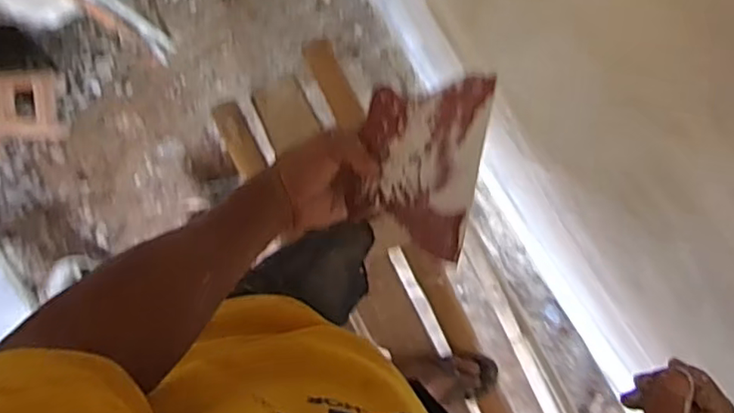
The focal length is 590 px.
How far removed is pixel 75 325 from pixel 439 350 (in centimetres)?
104.0

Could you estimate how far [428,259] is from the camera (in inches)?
52.96

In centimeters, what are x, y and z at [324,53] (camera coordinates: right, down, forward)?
(-9.0, -33.6, 129.1)

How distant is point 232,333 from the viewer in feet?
1.750

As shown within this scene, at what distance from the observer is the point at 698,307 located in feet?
2.391

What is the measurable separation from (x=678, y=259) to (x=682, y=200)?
0.154m

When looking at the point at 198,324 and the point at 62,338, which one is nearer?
the point at 62,338

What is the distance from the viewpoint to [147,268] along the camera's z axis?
447mm

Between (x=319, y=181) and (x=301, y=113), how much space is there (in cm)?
82.8

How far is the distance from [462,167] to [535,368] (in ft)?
6.008

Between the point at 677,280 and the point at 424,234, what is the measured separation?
0.416 m

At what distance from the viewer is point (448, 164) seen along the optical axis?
0.524 metres

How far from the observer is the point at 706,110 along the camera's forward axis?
40.7cm

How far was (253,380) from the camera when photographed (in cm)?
47.5

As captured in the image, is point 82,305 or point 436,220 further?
point 436,220

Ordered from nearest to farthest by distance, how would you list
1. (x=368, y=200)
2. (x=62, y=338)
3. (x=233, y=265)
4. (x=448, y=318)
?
(x=62, y=338) → (x=233, y=265) → (x=368, y=200) → (x=448, y=318)

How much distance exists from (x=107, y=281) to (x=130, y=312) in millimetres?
26

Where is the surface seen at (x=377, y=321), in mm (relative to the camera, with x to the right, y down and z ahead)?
(28, 254, 1365)

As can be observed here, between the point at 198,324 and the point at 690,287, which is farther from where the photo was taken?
the point at 690,287

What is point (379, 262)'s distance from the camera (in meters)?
1.354

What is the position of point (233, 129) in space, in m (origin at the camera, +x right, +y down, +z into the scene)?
(-0.292, -0.173, 1.344)

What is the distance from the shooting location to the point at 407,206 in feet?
1.772

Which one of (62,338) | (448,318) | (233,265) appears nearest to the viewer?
(62,338)
